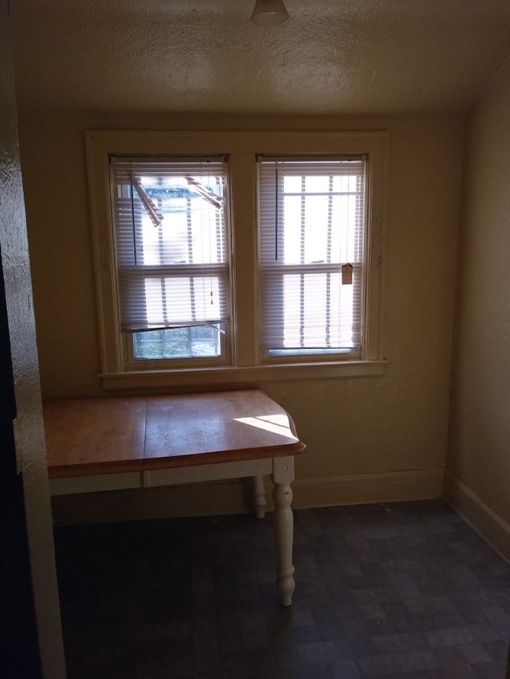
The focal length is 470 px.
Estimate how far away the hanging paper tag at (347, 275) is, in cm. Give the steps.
Edges: (347, 263), (347, 285)
True span: about 13.0 cm
Span in pixels = 285 - 263 = 22 px
Depth = focal length * true span / span in pixels = 470 * 13.0 / 22 = 277.7 cm
